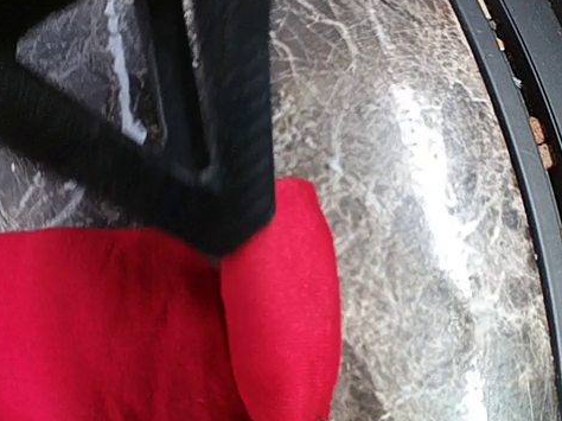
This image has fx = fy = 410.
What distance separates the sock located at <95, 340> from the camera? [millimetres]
109 mm.
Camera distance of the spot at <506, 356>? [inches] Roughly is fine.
4 in.
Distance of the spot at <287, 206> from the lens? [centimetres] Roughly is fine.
9 cm.
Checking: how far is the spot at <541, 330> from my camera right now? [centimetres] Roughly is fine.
10 cm.
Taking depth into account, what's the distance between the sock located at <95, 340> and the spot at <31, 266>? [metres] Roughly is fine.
0.04 m.
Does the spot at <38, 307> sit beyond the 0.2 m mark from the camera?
No.
